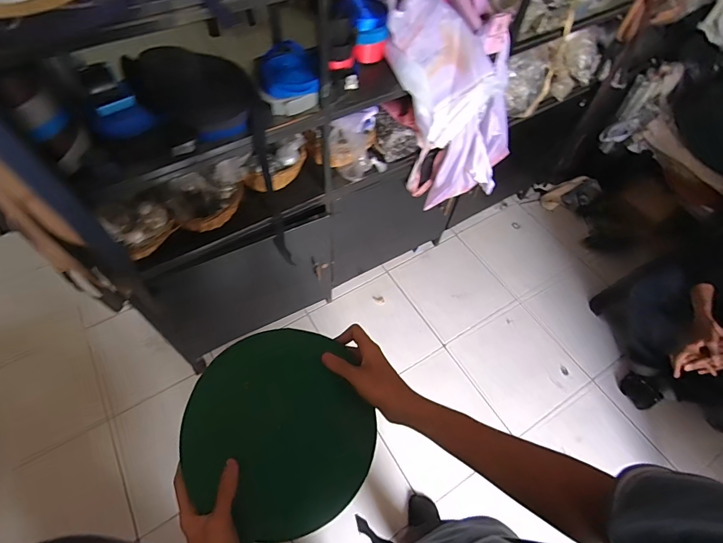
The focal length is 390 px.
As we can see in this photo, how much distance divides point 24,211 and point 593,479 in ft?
2.682

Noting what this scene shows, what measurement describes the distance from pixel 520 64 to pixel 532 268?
0.929 m

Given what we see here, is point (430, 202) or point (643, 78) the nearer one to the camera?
point (430, 202)

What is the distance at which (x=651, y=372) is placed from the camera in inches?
56.93

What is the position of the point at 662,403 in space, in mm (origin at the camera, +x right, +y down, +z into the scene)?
(1067, 468, 1435)

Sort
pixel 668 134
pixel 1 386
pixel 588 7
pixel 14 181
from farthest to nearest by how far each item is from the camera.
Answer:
pixel 668 134 → pixel 1 386 → pixel 588 7 → pixel 14 181

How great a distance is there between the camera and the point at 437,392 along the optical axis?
1518mm

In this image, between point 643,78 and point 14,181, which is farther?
point 643,78

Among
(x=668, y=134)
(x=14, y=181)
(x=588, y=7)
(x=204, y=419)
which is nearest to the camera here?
(x=204, y=419)

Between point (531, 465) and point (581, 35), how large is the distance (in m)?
1.368

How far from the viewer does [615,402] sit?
57.53 inches

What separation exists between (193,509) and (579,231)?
1883 mm

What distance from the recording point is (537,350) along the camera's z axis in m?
1.528

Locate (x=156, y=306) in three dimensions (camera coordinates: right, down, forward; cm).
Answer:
(-49.3, 8.3, 90.6)

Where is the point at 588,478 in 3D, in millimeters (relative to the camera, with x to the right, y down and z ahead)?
(224, 205, 400)

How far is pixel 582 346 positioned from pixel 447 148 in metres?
1.063

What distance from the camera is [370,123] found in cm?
98.3

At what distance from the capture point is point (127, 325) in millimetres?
1464

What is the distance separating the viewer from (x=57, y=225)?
0.599m

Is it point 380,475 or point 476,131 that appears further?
point 380,475

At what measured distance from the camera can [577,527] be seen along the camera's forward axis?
0.392 m

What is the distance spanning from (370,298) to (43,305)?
1.305 m

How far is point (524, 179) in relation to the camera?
73.00 inches
